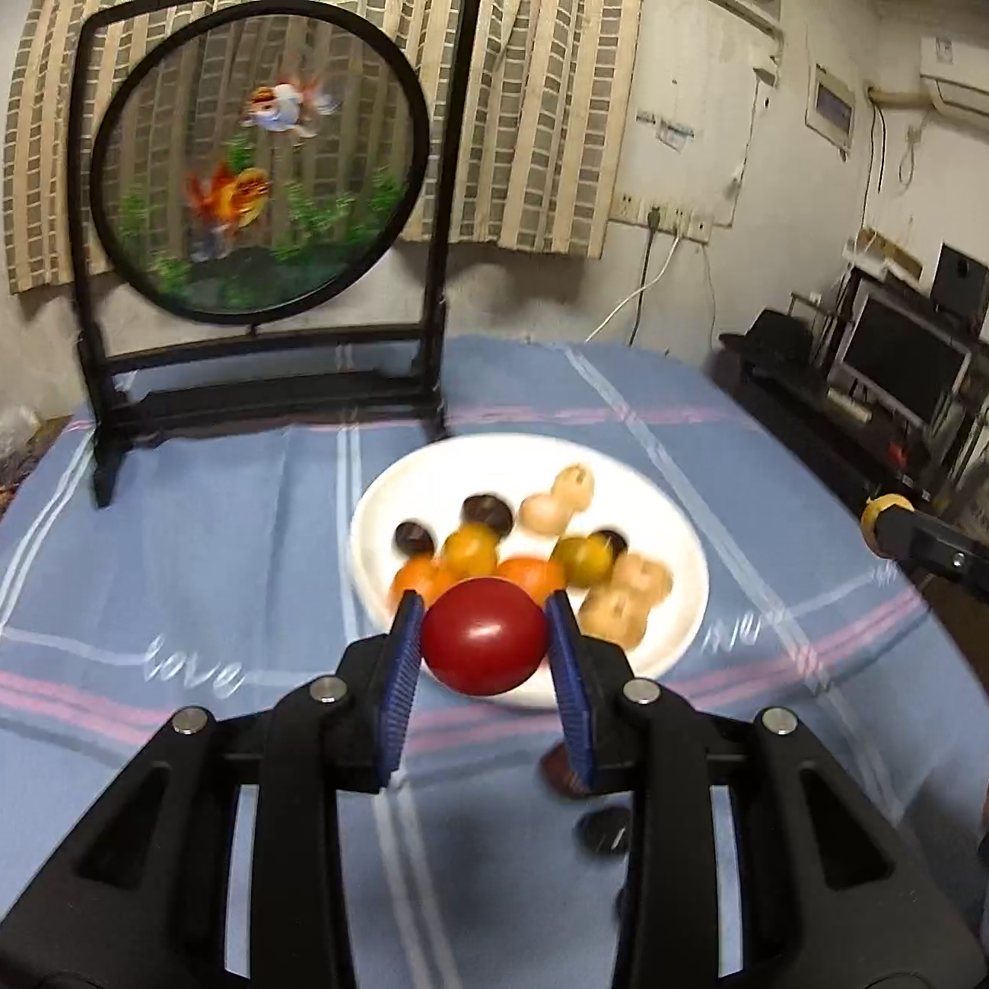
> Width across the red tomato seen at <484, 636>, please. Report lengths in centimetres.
Looks like 3.1 cm.
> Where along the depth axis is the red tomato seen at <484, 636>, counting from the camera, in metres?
I'd estimate 0.105 m.
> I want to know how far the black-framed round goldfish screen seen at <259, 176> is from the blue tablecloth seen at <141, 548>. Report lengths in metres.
Best guess: 0.314 m.
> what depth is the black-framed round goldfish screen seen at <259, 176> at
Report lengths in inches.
11.4 in, roughly.
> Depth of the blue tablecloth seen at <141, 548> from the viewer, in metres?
I'd estimate 0.292 m.
